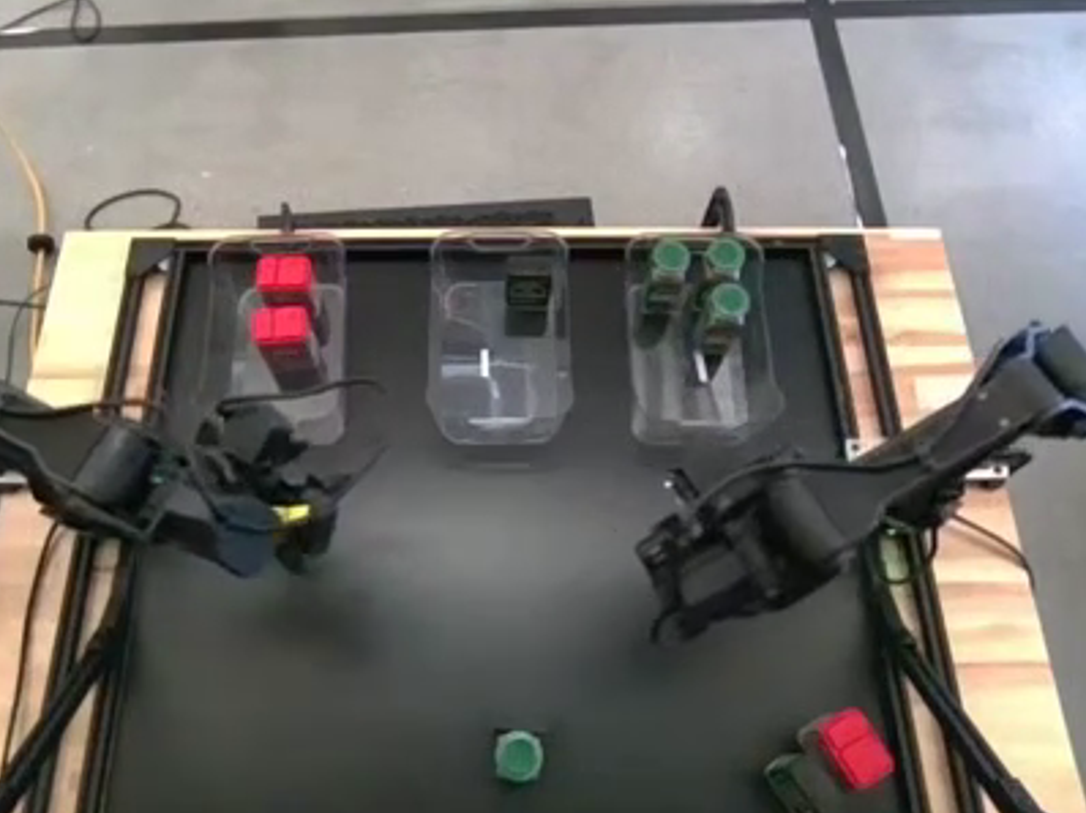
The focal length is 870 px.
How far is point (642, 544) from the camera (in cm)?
79.1
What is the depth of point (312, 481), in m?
0.797
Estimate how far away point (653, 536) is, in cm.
79.4
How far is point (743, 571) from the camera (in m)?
0.670
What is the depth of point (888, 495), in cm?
62.5
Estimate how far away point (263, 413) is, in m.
0.759
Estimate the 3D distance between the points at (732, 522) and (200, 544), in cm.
41.3
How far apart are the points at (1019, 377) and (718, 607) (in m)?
0.276
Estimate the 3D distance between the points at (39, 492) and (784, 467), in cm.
73.8
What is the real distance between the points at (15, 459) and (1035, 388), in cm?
88.4
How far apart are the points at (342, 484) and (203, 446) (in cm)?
14.0
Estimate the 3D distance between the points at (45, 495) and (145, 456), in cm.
27.8
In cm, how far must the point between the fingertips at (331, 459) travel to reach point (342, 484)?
4.2
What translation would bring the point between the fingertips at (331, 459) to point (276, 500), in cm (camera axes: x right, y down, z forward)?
-3.4, 2.8, -9.0
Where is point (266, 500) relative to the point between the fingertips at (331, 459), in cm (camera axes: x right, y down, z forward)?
-4.3, 2.7, -9.3
